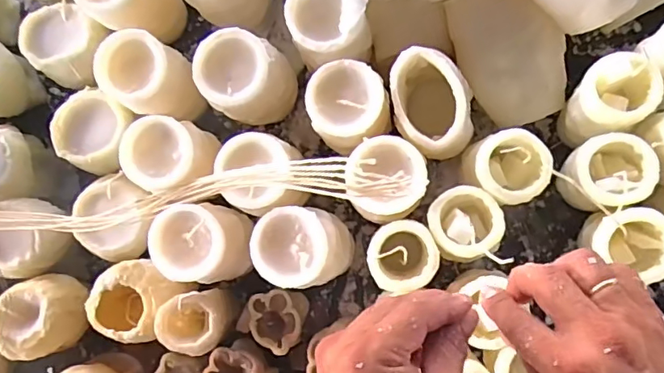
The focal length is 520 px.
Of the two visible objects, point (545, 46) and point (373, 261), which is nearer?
point (373, 261)

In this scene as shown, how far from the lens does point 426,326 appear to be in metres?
0.279

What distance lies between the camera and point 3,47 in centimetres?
49.2

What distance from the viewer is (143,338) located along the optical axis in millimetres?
432

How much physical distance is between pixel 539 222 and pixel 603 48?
16.7cm

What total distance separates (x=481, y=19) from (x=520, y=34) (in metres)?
0.033

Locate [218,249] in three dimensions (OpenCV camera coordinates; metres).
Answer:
(-0.087, 0.049, 0.400)

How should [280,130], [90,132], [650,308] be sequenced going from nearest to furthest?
[650,308], [90,132], [280,130]

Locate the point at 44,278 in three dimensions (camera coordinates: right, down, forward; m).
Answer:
(-0.252, 0.080, 0.456)

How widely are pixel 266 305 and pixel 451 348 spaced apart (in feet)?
0.613

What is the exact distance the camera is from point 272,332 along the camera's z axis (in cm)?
43.8

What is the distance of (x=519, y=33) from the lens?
418 millimetres

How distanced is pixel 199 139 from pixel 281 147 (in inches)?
2.81

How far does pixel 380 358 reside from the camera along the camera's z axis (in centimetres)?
26.2

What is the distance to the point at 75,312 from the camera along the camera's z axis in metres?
0.462

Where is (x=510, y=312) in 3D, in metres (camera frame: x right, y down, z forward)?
(0.110, 0.077, 0.320)

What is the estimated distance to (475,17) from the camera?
423 millimetres

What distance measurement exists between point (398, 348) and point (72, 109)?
36.1 centimetres

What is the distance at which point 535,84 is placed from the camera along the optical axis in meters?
0.419

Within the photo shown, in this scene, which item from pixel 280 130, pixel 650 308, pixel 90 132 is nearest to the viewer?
pixel 650 308

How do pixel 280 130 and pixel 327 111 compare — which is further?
pixel 280 130

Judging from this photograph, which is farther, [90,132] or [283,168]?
[90,132]

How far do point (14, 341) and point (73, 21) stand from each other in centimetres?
28.6
